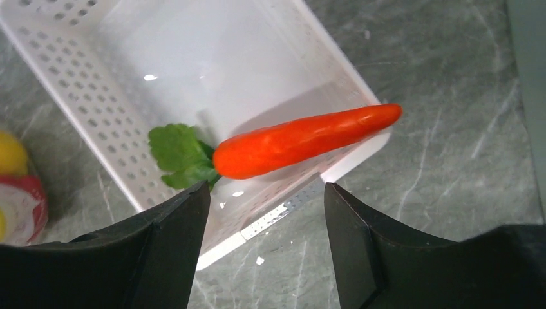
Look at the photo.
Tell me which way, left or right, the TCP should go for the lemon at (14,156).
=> Left
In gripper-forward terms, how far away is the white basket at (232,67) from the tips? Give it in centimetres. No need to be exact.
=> Around 17cm
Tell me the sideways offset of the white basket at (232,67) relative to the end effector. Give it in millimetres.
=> Left 43mm
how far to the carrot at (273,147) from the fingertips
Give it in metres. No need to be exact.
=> Around 0.08m
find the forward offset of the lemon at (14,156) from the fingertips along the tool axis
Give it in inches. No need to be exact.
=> Around 5in
